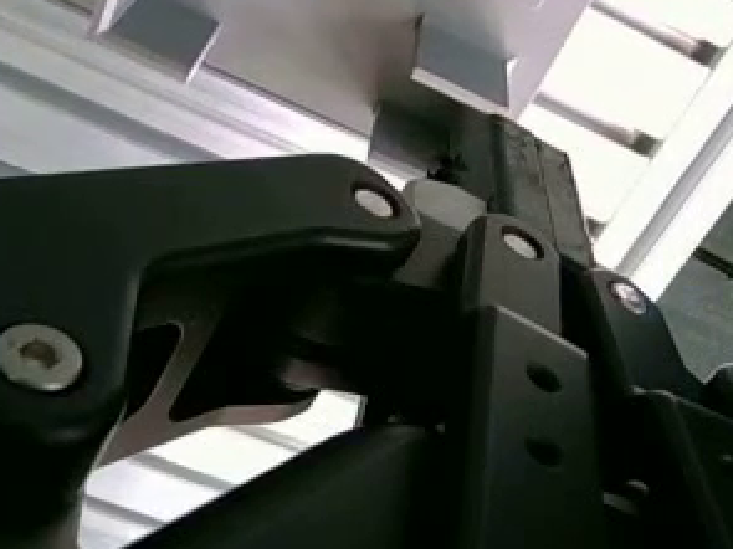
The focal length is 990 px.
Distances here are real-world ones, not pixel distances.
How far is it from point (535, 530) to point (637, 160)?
0.304 meters

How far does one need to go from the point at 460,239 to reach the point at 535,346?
2.9 cm

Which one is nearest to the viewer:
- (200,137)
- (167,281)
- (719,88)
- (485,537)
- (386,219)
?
(485,537)

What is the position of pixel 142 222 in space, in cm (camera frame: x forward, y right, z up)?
(9.5, -2.1, 0.5)

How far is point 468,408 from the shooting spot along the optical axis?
0.088 metres

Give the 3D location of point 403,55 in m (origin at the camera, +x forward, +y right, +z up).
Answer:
(0.337, 0.013, 0.075)

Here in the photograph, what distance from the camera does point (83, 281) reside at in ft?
0.276

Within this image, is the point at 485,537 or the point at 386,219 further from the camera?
the point at 386,219

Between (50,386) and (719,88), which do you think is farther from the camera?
(719,88)

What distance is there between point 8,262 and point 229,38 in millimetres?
270

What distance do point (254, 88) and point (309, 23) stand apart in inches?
1.40

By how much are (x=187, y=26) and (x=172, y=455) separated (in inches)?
8.55

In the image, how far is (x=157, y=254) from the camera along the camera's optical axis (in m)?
0.092

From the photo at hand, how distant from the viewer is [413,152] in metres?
0.328

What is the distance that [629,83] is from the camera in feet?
1.121

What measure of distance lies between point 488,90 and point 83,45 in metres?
0.147

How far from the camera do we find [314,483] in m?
0.079

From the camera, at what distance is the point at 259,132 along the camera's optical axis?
0.367 meters

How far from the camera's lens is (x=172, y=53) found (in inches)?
12.20

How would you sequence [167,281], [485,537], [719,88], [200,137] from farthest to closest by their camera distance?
[200,137] > [719,88] > [167,281] > [485,537]

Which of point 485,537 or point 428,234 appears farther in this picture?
point 428,234

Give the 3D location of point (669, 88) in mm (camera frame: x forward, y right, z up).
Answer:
(341, 108, 66)

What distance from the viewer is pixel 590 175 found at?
0.364 metres
